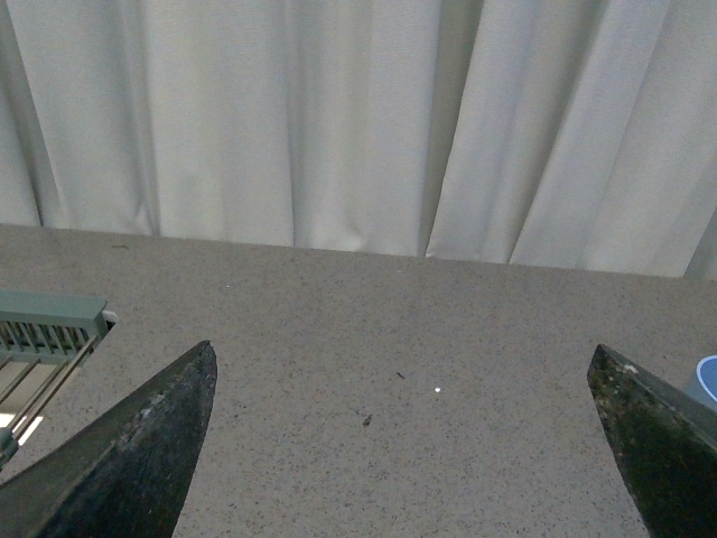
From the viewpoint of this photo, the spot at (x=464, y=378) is forty-seven centimetres away.
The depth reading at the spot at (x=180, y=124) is fifty-nine centimetres.
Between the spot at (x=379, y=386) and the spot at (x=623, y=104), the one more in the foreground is the spot at (x=379, y=386).
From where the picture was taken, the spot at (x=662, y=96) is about fifty-four centimetres away.
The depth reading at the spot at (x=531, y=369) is forty-nine centimetres.
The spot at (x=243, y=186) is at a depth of sixty-three centimetres.
